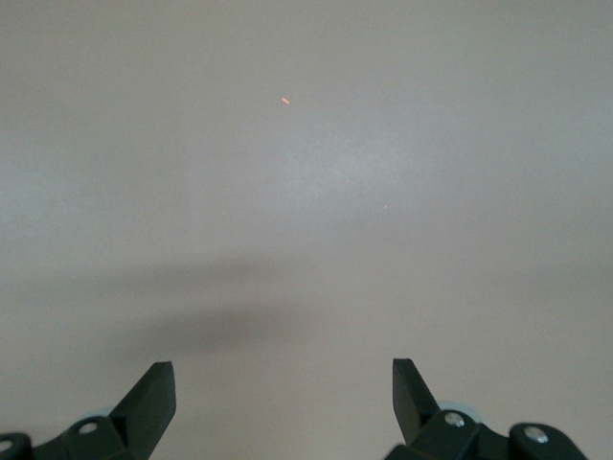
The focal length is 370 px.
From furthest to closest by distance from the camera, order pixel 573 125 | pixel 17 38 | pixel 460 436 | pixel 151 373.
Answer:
pixel 573 125, pixel 17 38, pixel 151 373, pixel 460 436

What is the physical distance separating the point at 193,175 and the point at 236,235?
9.5 cm

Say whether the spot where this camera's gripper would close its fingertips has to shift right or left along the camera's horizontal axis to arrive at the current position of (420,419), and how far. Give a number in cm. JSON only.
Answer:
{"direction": "right", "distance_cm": 4.5}

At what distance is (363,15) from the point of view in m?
0.481

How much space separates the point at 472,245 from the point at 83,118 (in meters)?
0.542

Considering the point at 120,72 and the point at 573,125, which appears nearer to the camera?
the point at 120,72

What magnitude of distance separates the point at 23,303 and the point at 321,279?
1.285ft

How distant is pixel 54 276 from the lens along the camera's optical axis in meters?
0.480

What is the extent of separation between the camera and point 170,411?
0.144 meters

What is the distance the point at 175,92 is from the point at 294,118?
15.6 cm

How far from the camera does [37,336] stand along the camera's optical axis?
0.484 m

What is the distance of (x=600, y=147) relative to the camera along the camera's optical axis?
0.513 m

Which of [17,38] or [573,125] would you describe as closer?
[17,38]

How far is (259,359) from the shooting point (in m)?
0.505

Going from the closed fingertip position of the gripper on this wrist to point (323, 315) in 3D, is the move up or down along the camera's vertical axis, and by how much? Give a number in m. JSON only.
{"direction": "down", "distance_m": 0.055}

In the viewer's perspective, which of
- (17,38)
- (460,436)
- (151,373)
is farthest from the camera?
(17,38)

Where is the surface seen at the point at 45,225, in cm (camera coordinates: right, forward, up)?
(-34.1, 47.5, 0.8)

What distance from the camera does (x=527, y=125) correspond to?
1.657ft

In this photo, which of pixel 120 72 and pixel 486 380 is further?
pixel 486 380

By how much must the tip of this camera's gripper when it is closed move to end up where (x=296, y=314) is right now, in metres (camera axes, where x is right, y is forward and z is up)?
(-0.006, 0.340, -0.053)

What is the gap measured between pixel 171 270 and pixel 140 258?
0.044 meters

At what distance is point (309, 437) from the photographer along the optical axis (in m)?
0.517

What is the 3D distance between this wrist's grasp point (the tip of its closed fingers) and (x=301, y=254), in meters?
0.336

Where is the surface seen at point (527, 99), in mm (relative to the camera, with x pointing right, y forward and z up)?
(299, 502, 181)

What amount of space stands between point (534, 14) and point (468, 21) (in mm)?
92

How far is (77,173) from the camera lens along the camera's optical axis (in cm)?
47.3

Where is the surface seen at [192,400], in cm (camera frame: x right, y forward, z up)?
(-15.9, 50.3, -23.0)
